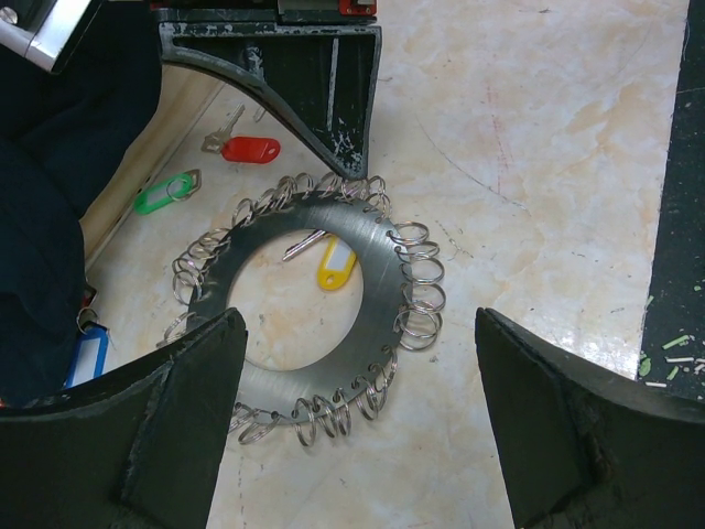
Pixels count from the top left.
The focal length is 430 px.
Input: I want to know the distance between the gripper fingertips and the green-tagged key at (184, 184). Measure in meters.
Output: The green-tagged key at (184, 184) is located 0.228 m from the end effector's fingertips.
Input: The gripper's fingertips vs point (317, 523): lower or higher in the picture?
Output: The gripper's fingertips are higher in the picture.
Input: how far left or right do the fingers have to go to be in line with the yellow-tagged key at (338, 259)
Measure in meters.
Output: Lining my fingers up with the yellow-tagged key at (338, 259) takes a sideways move of 0.013 m left.
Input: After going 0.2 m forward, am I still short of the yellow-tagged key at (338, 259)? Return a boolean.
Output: False
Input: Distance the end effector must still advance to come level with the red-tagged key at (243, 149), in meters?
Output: Measured along the approach axis, the fingertips are short of the red-tagged key at (243, 149) by 0.189 m.
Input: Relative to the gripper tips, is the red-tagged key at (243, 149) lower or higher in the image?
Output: In the image, the red-tagged key at (243, 149) appears higher than the gripper tips.
